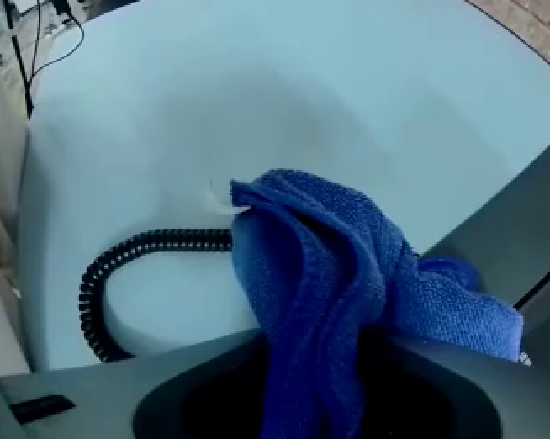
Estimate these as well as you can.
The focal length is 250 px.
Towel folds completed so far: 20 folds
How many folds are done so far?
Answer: 20 folds
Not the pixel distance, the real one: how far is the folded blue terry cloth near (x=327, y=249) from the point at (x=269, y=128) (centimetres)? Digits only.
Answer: 13.4
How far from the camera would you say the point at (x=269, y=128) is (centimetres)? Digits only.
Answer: 19.5
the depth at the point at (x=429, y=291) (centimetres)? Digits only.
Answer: 8.4
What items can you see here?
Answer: A blue towel, a black coiled cable, a pale table, parts of the gripper and a thin dark cord in the top left corner.
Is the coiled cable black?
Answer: Yes, it's black.
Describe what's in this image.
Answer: A wrist or gripper camera looks down at a pale tabletop, with a bunched blue towel at the gripper and a black coiled cable lying to its left.
